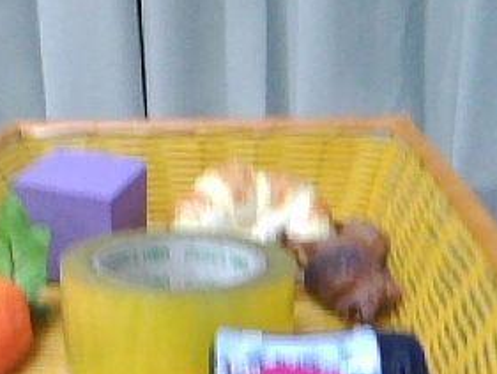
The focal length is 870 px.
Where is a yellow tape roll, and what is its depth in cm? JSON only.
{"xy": [149, 298], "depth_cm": 36.1}
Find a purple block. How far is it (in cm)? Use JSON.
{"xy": [82, 192], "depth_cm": 48.4}
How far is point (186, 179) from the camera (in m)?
0.610
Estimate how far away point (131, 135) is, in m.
0.603
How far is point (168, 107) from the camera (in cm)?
74.7
